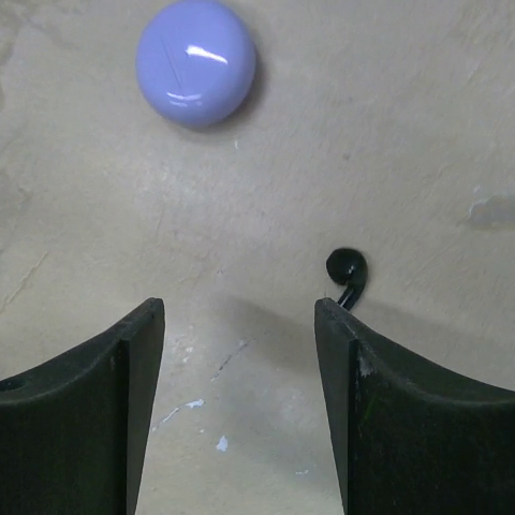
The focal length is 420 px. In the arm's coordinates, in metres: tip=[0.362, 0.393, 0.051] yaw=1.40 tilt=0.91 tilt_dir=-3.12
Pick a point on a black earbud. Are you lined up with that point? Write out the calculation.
Black earbud: pixel (347, 263)
Going straight down, the gripper lands at: (259, 299)
Gap right in the image ~ 0.037 m
Gap up in the image ~ 0.015 m
Image right, in the arm's axes = (cos(yaw), sin(yaw)) = (cos(1.40), sin(1.40)) = (0.170, 0.985)
Image up, in the arm's axes = (-sin(yaw), cos(yaw)) = (-0.985, 0.170)
Move = gap right * image right + gap up * image up = 0.037 * (0.170, 0.985) + 0.015 * (-0.985, 0.170) = (-0.008, 0.039) m
New position = tip + move = (0.362, 0.393) + (-0.008, 0.039) = (0.354, 0.432) m
Length of the move = sqrt((-0.008)**2 + 0.039**2) = 0.040 m
Lined up (within 0.02 m)? 0.040 >= 0.02, so no
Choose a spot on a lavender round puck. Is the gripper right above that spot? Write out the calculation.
Lavender round puck: pixel (196, 48)
Going straight down, the gripper lands at: (259, 299)
Gap right in the image ~ -0.019 m
Gap up in the image ~ 0.098 m
Image right, in the arm's axes = (cos(yaw), sin(yaw)) = (cos(1.40), sin(1.40)) = (0.170, 0.985)
Image up, in the arm's axes = (-sin(yaw), cos(yaw)) = (-0.985, 0.170)
Move = gap right * image right + gap up * image up = -0.019 * (0.170, 0.985) + 0.098 * (-0.985, 0.170) = (-0.100, -0.002) m
New position = tip + move = (0.362, 0.393) + (-0.100, -0.002) = (0.262, 0.391) m
Length of the move = sqrt((-0.100)**2 + (-0.002)**2) = 0.100 m
Lined up (within 0.02 m)? 0.100 >= 0.02, so no
